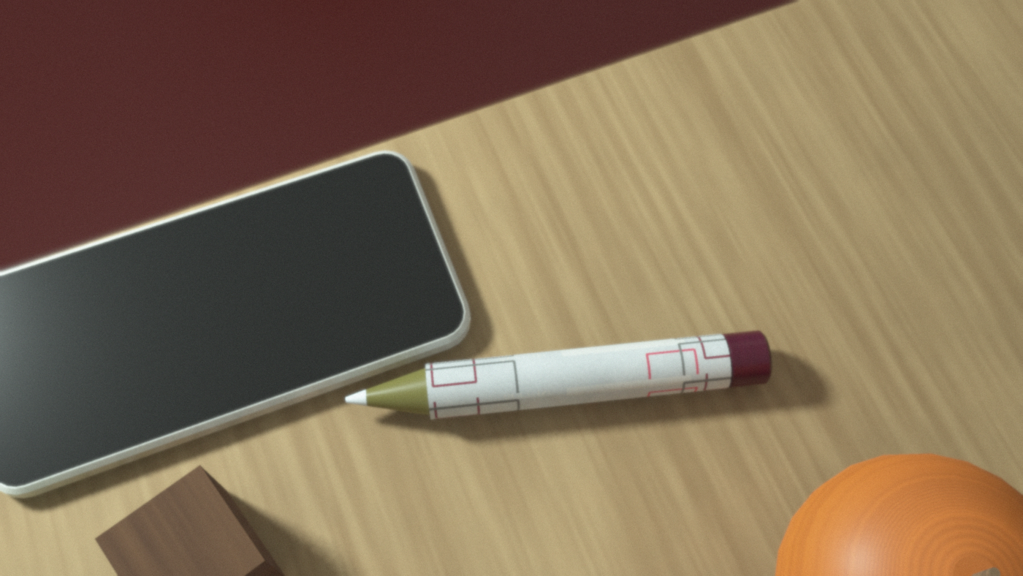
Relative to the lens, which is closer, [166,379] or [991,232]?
[166,379]

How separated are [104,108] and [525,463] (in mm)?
1179

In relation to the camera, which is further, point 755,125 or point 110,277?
point 755,125

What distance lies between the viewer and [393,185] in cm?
36.1

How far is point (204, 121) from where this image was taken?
1346mm

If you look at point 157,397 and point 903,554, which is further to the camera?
point 157,397

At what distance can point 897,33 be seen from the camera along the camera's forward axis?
39.9cm

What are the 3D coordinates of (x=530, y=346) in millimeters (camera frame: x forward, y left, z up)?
(348, -6, -19)

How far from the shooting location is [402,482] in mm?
330

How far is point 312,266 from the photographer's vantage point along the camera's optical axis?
1.144 feet

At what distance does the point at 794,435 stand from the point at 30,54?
1312 millimetres

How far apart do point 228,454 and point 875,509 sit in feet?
0.626

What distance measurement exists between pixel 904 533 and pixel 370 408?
162 millimetres

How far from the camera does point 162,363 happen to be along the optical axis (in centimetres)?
33.5

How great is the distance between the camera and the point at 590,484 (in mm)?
330

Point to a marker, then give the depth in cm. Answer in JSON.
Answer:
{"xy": [576, 376], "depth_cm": 32.6}

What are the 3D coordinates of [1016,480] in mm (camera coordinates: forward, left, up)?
(333, -158, -60)

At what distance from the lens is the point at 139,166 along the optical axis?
51.96 inches
